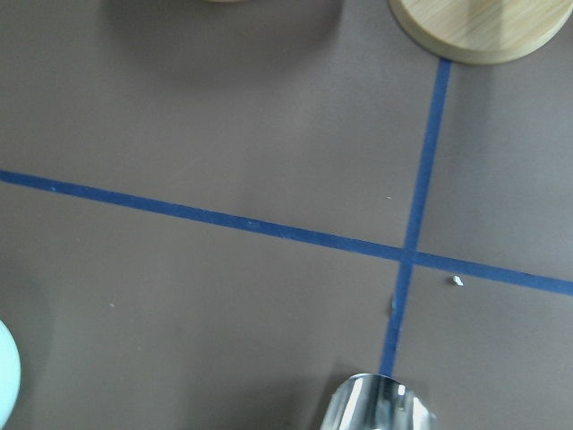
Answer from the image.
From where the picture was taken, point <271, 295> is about 12.4 inches away.
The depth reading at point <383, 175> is 12.5 inches.
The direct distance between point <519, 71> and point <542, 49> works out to 1.0 inches.
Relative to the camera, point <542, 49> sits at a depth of 12.6 inches.
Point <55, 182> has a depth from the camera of 13.3 inches.
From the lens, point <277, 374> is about 12.1 inches away.
